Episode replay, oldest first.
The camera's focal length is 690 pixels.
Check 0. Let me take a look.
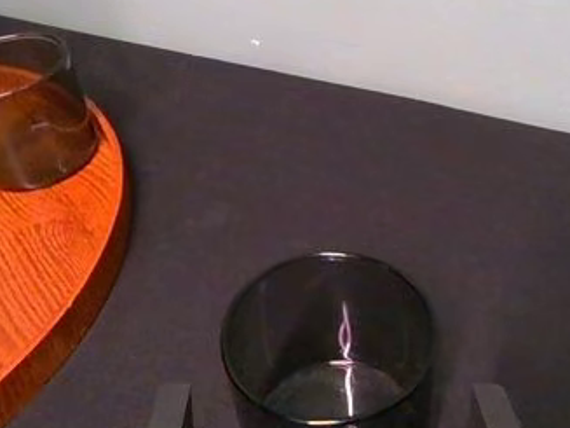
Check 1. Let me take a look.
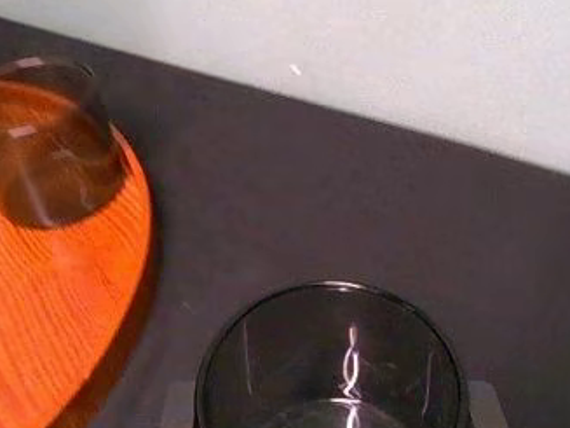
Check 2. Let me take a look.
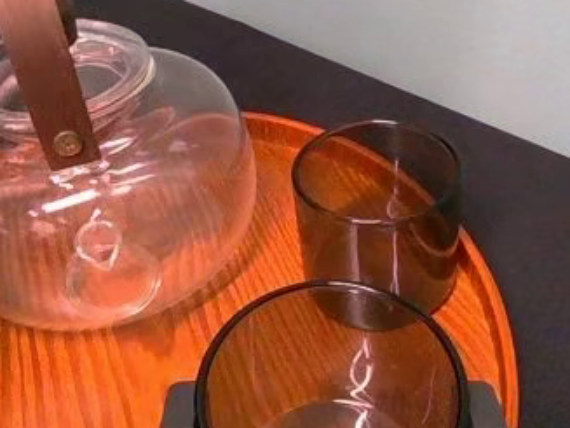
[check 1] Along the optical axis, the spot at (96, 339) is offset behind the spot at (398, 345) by 9.5 centimetres.
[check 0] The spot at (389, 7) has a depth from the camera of 38.5 centimetres.
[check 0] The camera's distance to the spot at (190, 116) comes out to 41.3 centimetres.
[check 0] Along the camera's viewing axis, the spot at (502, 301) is 27.9 centimetres out.
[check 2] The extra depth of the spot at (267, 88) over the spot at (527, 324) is 18.2 centimetres.
